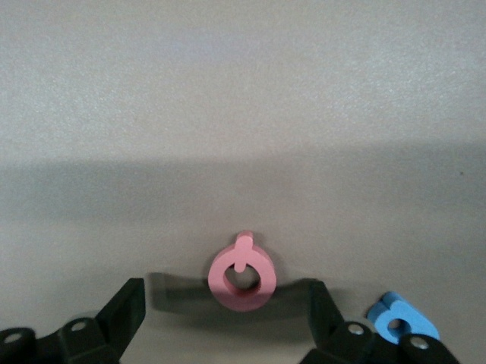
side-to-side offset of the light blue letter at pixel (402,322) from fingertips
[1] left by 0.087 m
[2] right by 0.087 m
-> [2] right by 0.087 m
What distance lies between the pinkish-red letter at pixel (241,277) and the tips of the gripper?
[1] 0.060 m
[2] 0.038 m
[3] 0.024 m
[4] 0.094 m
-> [3] 0.024 m
